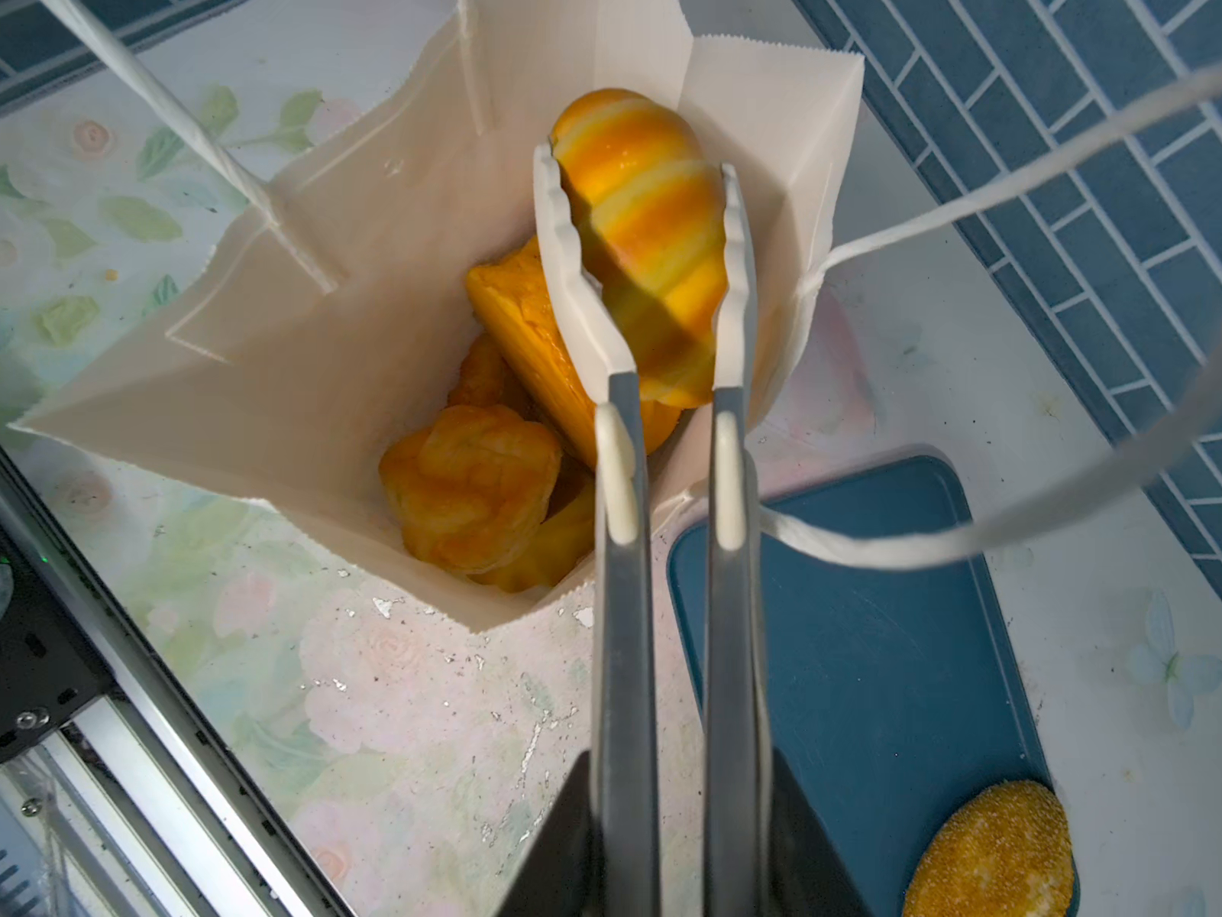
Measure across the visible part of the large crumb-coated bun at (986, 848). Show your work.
Physical size ≈ 10.1 cm
Edge pixels: (928, 848), (1070, 848)
Size in pixels = 1070 - 928 = 142 px
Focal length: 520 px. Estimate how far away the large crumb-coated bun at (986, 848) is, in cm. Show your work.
Distance from the camera = focal length * physical size / size in pixels = 520 * 10.1 / 142 = 37.0 cm
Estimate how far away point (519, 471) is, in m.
0.24
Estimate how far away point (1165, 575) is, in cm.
48.5
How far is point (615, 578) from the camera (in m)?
0.08
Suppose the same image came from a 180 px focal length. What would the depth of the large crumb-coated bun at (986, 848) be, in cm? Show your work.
Distance from the camera = focal length * physical size / size in pixels = 180 * 10.1 / 142 = 12.8 cm
